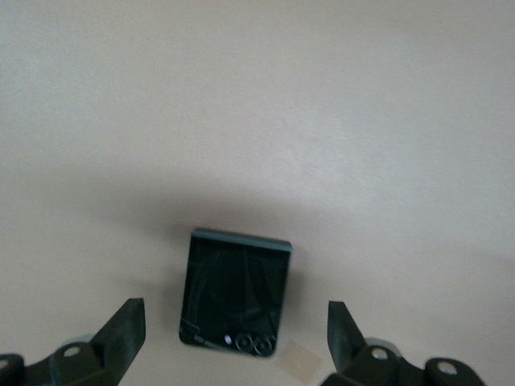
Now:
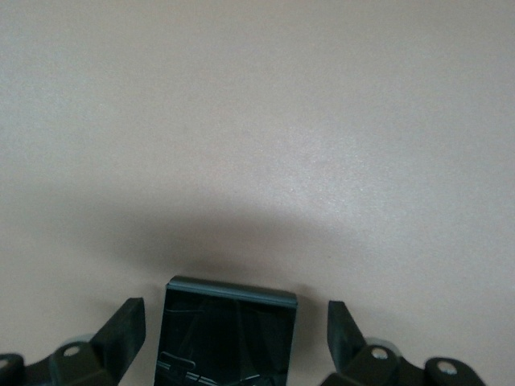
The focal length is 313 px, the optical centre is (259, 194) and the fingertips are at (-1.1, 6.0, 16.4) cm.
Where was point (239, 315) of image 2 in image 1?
[246, 260]
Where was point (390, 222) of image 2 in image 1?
[366, 187]
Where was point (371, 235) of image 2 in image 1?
[351, 197]
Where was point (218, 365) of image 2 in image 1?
[230, 295]
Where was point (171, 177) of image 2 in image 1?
[193, 149]
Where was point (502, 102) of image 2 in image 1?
[459, 92]
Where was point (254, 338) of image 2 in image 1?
[258, 274]
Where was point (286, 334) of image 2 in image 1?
[282, 272]
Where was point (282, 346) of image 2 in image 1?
[278, 281]
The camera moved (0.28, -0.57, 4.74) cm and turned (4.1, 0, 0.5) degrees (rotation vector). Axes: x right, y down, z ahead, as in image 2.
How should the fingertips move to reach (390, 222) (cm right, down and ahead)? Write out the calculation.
In image 1: (366, 187)
Lens distortion: small
Without the rotation = (366, 187) rotated by (-4.1, 0, -0.5) degrees = (366, 208)
Disparity in x = 366 - 390 = -24 px
Pixels from centre = 366 - 259 = 107 px
Depth = (focal length * move right - pixels from centre * move ahead) / disparity = (313 * 0.28 - 107 * 4.74) / (-24) = (87.64 - 507.18) / (-24) = -419.54 / (-24) = 17.5 cm
Right of the camera = (x - centre x) * depth / focal length = (390 - 259) * 17.5 / 313 = 7.3 cm
Down from the camera = (y - centre y) * depth / focal length = (222 - 194) * 17.5 / 313 = 1.6 cm
From the fingertips = (right, down, depth) - fingertips = (7.3, 1.6, 17.5) - (-1.1, 6.0, 16.4) = (8.4, -4.4, 1.1) cm
Between the fingers? no
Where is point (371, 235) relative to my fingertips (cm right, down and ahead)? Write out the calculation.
In image 1: (351, 197)
Lens distortion: small
Without the rotation = (351, 197) rotated by (-4.1, 0, -0.5) degrees = (351, 219)
Disparity in x = 351 - 371 = -20 px
Pixels from centre = 351 - 259 = 92 px
Depth = (focal length * move right - pixels from centre * move ahead) / disparity = (313 * 0.28 - 92 * 4.74) / (-20) = (87.64 - 436.08) / (-20) = -348.44 / (-20) = 17.4 cm
Right of the camera = (x - centre x) * depth / focal length = (371 - 259) * 17.4 / 313 = 6.2 cm
Down from the camera = (y - centre y) * depth / focal length = (235 - 194) * 17.4 / 313 = 2.3 cm
From the fingertips = (right, down, depth) - fingertips = (6.2, 2.3, 17.4) - (-1.1, 6.0, 16.4) = (7.3, -3.7, 1.0) cm
Between the fingers? no
